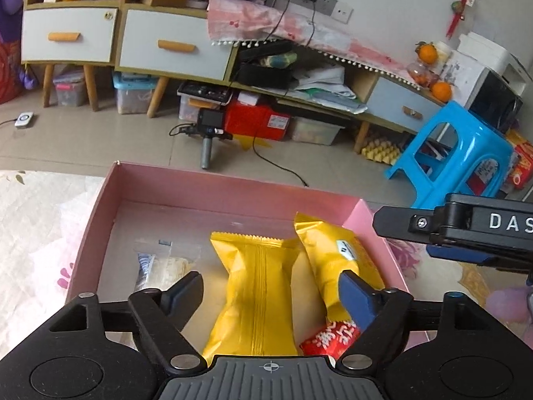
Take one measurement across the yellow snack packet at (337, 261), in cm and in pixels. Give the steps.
Real size ≈ 4.8 cm
Endpoints: (313, 270), (365, 251)
Size in the image = √((365 - 313)² + (270 - 251)²) = 55 px
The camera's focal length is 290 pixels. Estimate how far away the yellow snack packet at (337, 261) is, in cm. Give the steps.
Distance = focal length · real size / size in the image = 290 · 4.8 / 55 = 25.3 cm
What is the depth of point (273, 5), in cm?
95.8
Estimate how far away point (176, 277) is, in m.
0.19
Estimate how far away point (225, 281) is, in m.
0.23
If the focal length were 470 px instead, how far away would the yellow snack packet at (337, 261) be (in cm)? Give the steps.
Distance = focal length · real size / size in the image = 470 · 4.8 / 55 = 41.0 cm
